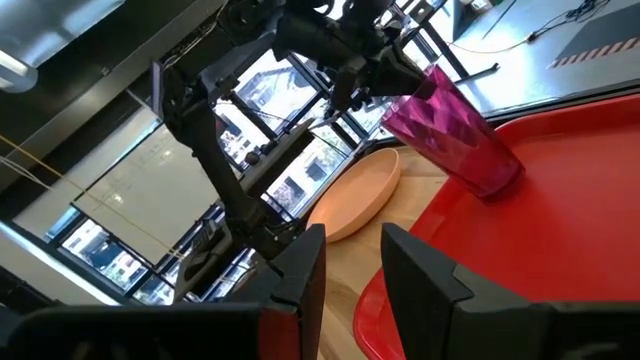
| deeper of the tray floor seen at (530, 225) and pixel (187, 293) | pixel (187, 293) |
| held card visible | no |
